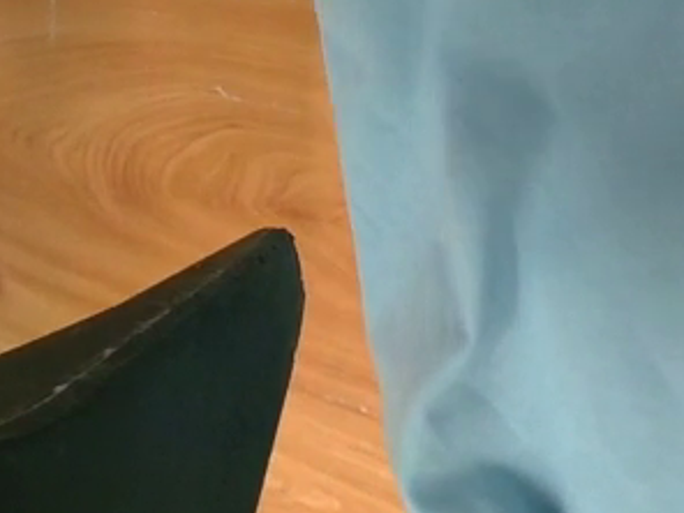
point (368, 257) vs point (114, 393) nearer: Point (114, 393).
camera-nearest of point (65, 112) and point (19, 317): Point (65, 112).
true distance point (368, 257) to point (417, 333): 2.2 centimeters.
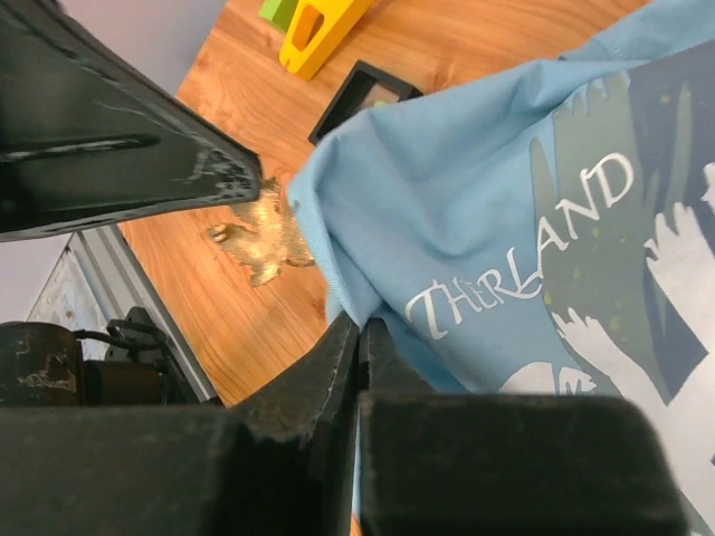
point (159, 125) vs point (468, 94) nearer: Point (159, 125).
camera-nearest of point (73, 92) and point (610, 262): Point (73, 92).
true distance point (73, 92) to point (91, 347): 35.0 centimeters.
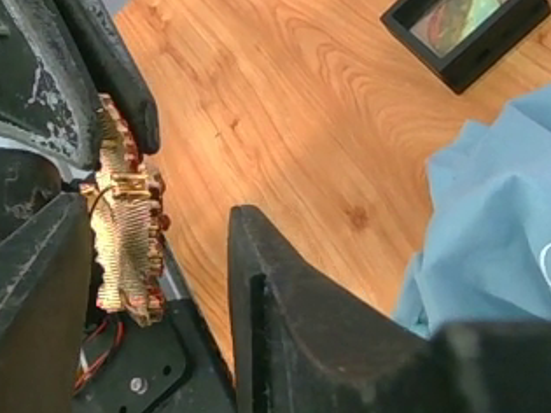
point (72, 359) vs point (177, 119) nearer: Point (72, 359).
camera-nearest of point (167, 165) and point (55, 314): Point (55, 314).
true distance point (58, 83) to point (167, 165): 41.3 centimeters.
